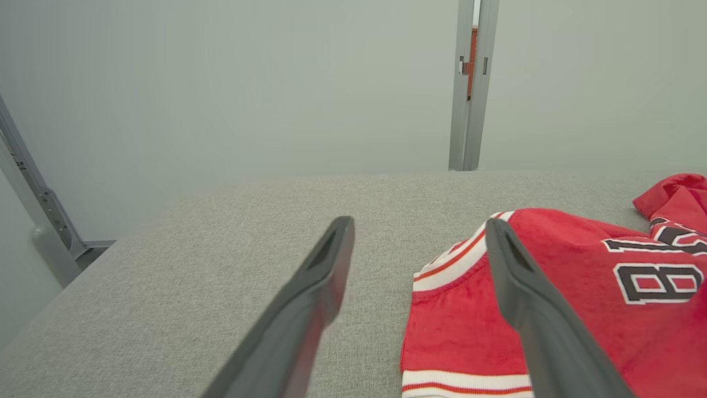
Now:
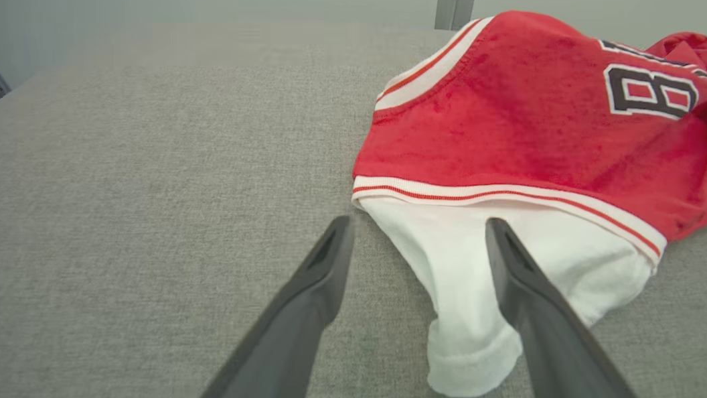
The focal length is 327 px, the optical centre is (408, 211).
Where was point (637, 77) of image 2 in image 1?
[643, 271]
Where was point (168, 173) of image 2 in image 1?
hidden
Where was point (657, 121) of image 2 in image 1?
[668, 307]
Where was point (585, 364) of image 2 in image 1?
on the gripper
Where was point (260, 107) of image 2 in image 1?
hidden
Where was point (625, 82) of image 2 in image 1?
[634, 277]
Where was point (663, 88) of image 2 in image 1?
[669, 277]
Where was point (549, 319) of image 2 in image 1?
on the gripper
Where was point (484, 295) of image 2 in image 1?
out of view
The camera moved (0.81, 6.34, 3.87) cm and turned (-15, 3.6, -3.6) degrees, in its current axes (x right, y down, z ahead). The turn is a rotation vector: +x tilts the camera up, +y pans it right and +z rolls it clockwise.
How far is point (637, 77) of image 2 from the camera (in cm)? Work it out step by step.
Match in image 1: (643, 271)
Lens distortion: small
Corrected for the turn = (643, 271) rotated by (15, -3.6, 3.6) degrees = (608, 197)
Disparity in y = 197 - 77 = 120 px
Pixels from centre = 197 - 211 = -14 px
Depth = (focal length × move down - pixels from centre × move ahead) / disparity = (327 × 6.34 - (-14) × 3.87) / 120 = (2073.18 - (-54.18)) / 120 = 2127.36 / 120 = 17.7 cm
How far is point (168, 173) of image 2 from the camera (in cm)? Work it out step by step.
Match in image 1: hidden, so can't triangulate
Depth ≈ 18.8 cm
